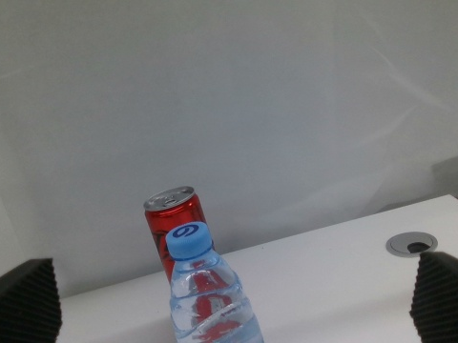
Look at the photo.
| the blue cap z distance from camera (centimeters) | 29.5 |
| the blue cap width, estimated (centimeters) | 3.0 |
